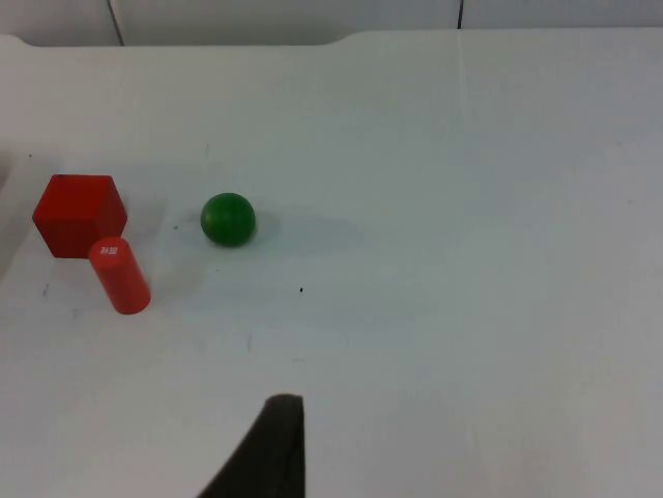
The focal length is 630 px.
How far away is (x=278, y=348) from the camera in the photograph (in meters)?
0.461

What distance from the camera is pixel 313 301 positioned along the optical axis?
0.487 metres

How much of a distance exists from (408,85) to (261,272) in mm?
286

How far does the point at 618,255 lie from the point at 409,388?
0.685 ft

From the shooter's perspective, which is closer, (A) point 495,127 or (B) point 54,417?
(B) point 54,417

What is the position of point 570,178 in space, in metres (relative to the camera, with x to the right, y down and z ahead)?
(0.213, -0.078, 0.564)

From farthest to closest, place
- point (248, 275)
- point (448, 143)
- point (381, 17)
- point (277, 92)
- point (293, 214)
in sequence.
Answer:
1. point (381, 17)
2. point (277, 92)
3. point (448, 143)
4. point (293, 214)
5. point (248, 275)

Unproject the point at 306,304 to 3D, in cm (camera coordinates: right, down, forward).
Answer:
(-1.9, 2.9, 48.5)

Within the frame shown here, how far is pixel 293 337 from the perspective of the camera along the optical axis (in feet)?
1.530

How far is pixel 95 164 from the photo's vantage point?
0.602 metres

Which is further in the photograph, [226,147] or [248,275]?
[226,147]

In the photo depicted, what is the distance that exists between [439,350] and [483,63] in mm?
373

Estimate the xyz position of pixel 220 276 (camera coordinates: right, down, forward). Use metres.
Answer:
(-0.088, 0.008, 0.507)

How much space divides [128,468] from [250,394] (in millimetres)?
89

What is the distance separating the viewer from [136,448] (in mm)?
416

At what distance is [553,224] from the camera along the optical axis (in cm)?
52.9

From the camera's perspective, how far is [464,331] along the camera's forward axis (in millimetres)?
463

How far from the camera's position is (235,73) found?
693 millimetres

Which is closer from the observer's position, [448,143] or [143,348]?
[143,348]

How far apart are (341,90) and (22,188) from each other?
1.066 feet

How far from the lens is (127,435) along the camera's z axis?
422mm

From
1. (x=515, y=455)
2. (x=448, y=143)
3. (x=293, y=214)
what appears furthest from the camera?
(x=448, y=143)

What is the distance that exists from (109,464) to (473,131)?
433mm
